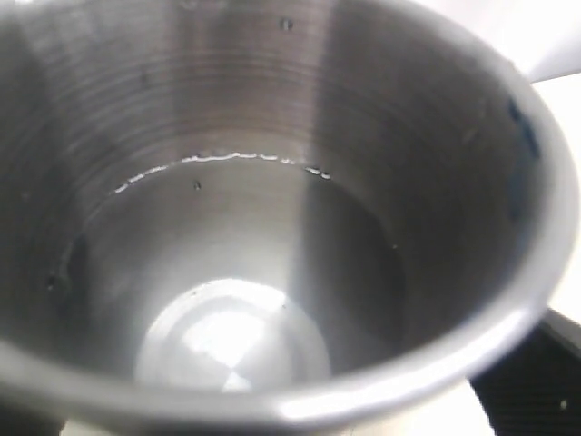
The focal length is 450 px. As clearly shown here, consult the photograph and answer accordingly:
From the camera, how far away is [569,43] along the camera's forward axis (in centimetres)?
32.5

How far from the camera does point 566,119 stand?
11.32 inches

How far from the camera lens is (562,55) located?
329mm

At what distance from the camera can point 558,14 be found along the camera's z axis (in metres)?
0.298
